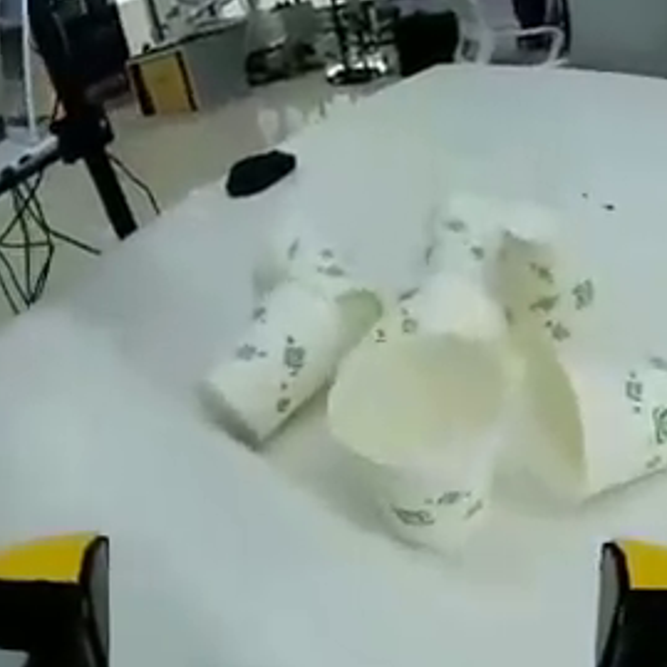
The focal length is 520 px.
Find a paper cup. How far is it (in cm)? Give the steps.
Pixel: (393, 402)
Endpoints: (340, 441), (502, 441)
Span in the image = 502 - 340 = 162 px
Actual span ≈ 6.4 cm
Depth = focal length · actual span / span in the image = 520 · 6.4 / 162 = 20.5 cm
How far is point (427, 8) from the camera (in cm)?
361.1
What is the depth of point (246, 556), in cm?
23.8
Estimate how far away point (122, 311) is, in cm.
46.2
